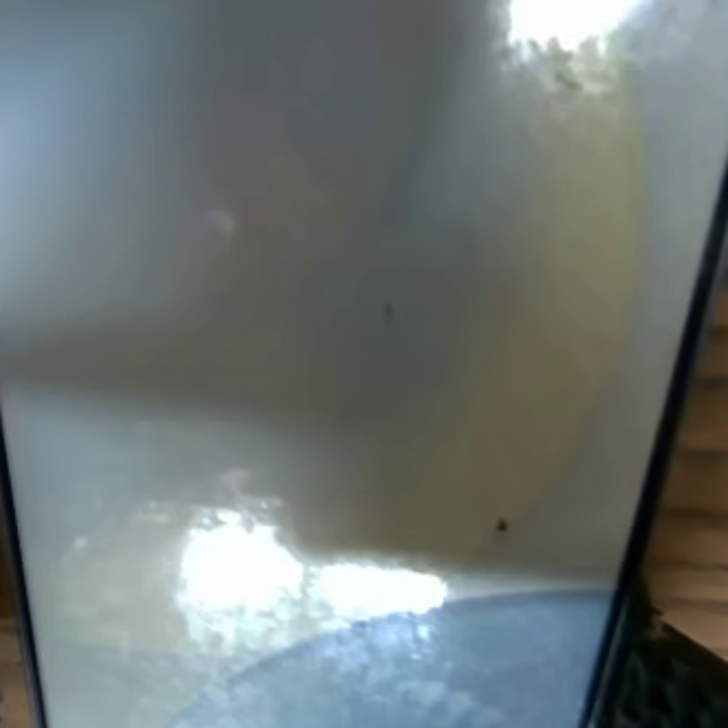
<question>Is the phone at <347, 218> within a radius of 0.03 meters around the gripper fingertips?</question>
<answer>No</answer>
